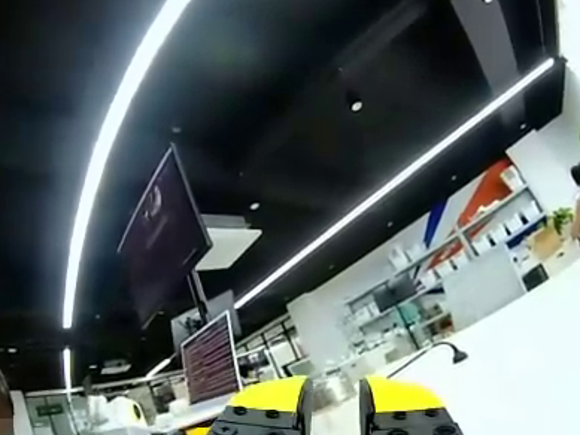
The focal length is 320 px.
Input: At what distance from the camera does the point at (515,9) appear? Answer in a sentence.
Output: The point at (515,9) has a depth from the camera of 7.0 feet.
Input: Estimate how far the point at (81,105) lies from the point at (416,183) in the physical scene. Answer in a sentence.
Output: A straight line from the point at (416,183) to the point at (81,105) would be 14.8 feet long.
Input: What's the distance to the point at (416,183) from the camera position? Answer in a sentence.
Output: The estimated depth of the point at (416,183) from the camera is 15.1 feet.
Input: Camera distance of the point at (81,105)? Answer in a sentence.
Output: The point at (81,105) appears at a camera distance of 6.3 feet.
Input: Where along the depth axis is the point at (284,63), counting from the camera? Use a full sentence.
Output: The distance between the camera and the point at (284,63) comes out to 7.8 feet.
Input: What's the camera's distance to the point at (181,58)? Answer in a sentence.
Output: The camera sees the point at (181,58) at a depth of 6.7 feet.
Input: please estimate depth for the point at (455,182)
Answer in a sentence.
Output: The distance from the camera to the point at (455,182) is 16.0 feet.
